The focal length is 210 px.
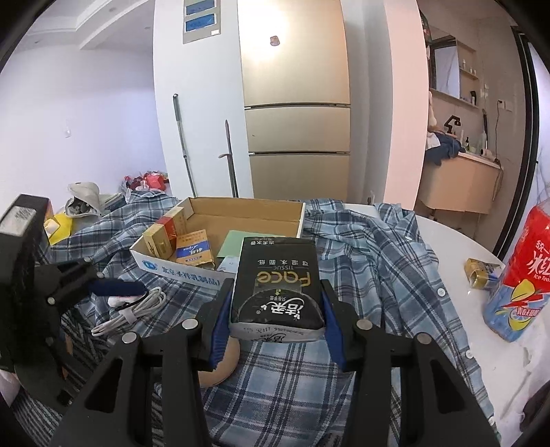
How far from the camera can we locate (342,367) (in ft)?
0.211

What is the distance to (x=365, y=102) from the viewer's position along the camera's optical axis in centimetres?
123.9

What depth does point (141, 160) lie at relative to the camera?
8.979 ft

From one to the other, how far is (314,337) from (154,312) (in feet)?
0.720

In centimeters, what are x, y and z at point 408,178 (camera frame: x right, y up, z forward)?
(80.3, 30.5, 105.3)

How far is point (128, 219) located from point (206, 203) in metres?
0.197

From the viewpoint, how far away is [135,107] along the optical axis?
2332mm

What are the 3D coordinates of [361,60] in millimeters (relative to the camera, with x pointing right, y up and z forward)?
(629, 1222, 1064)

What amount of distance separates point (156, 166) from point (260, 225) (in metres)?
3.492

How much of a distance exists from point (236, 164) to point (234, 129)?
289 mm

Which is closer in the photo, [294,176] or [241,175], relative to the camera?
[294,176]

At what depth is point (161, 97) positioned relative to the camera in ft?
4.427

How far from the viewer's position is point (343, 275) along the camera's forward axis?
261 millimetres

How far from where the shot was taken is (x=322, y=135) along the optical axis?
95.5 cm

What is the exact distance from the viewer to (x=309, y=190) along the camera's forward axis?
1119mm

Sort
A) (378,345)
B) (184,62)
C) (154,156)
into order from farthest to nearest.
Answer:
1. (154,156)
2. (184,62)
3. (378,345)

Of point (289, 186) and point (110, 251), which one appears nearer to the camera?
point (110, 251)
